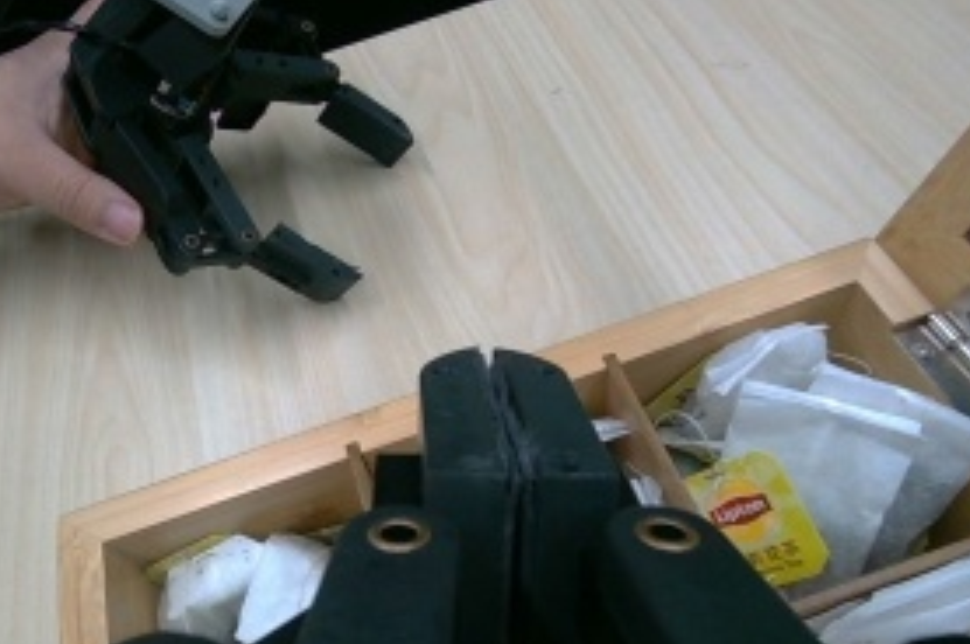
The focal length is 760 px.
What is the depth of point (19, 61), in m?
0.287
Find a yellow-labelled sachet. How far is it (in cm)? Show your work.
Pixel: (747, 498)
Edges: (726, 460), (794, 583)
Size in pixels = sqrt((794 - 726)^2 + (583 - 460)^2) = 141 px
Actual size ≈ 3.2 cm
Distance from the camera = focal length * actual size / size in pixels = 760 * 3.2 / 141 = 17.2 cm
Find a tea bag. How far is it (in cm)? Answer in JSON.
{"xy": [957, 439], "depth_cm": 17.1}
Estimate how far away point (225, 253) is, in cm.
28.5
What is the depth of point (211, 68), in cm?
25.8
